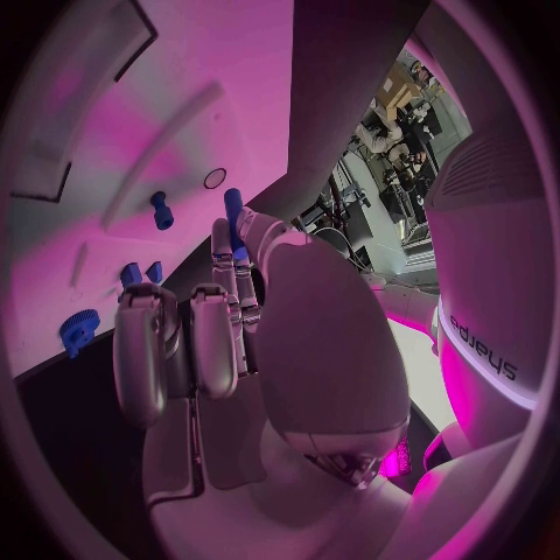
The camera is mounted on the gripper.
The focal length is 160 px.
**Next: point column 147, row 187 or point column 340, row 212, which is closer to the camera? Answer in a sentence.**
Of the two, point column 147, row 187 and point column 340, row 212, the one nearest the camera is point column 147, row 187.

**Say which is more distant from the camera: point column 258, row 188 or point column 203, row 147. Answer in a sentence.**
Comparing point column 203, row 147 and point column 258, row 188, the more distant object is point column 258, row 188.

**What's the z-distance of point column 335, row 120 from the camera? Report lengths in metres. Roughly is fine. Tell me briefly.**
Point column 335, row 120 sits 0.17m from the camera.

